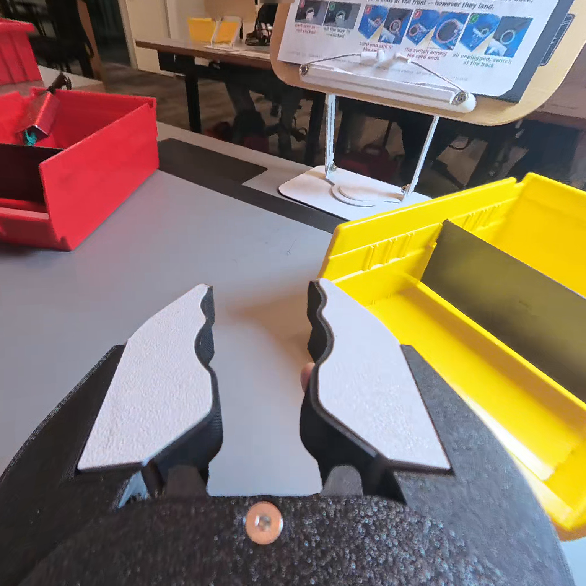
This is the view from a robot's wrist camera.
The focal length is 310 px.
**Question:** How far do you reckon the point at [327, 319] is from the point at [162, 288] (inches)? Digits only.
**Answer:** 10.2

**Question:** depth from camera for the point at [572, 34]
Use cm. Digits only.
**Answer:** 32.3

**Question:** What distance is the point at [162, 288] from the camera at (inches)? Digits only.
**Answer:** 12.4

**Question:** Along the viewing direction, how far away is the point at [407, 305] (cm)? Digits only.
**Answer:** 33.9

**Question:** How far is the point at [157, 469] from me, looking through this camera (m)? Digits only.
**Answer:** 0.059

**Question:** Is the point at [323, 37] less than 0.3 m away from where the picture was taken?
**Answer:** no

